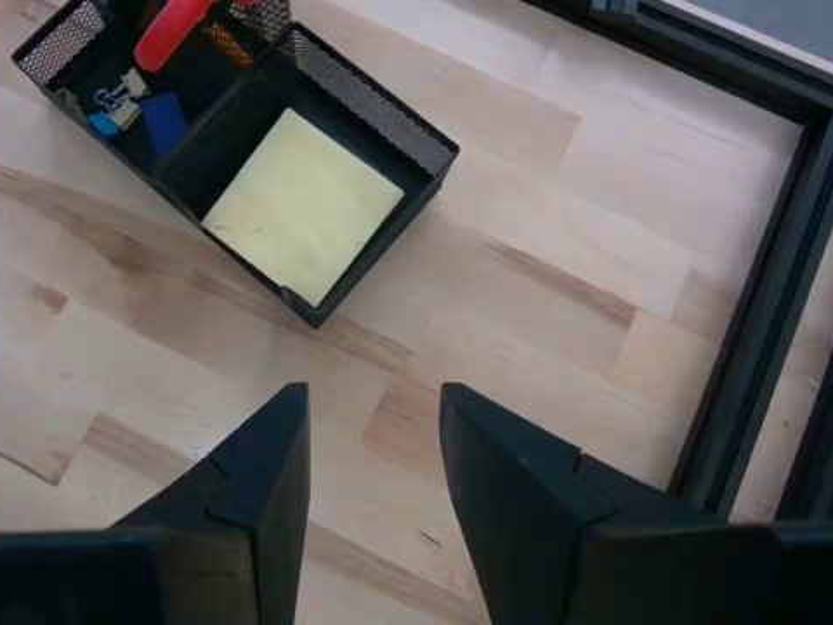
Input: Locate the organizer with one point.
Output: (354,94)
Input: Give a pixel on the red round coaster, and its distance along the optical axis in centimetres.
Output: There isn't a red round coaster in this view.
